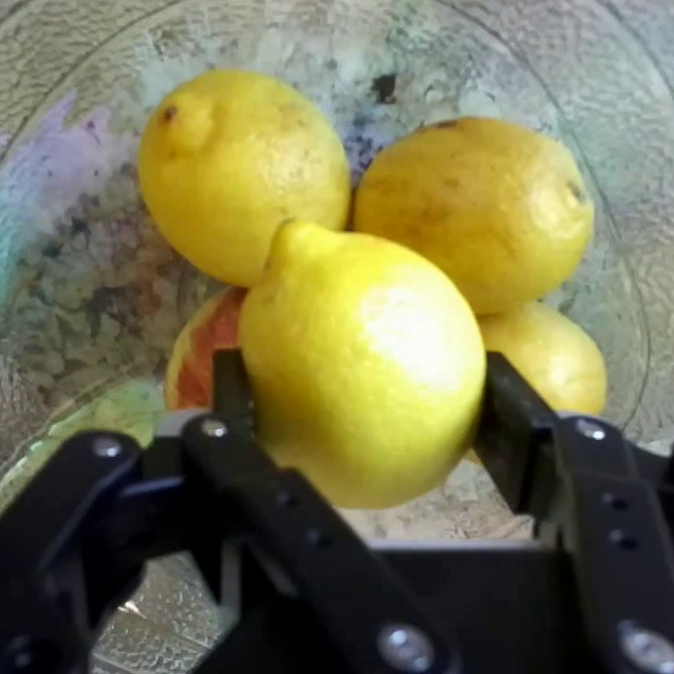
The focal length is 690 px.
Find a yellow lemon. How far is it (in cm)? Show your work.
Pixel: (471, 193)
Edges: (396, 143), (575, 268)
Size in the image = sqrt((575 - 396)^2 + (268 - 143)^2) = 218 px
Actual size: about 6.0 cm
Depth = focal length * actual size / size in the image = 690 * 6.0 / 218 = 19.0 cm
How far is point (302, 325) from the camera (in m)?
0.149
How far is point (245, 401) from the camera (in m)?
0.139
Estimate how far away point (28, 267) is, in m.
0.286
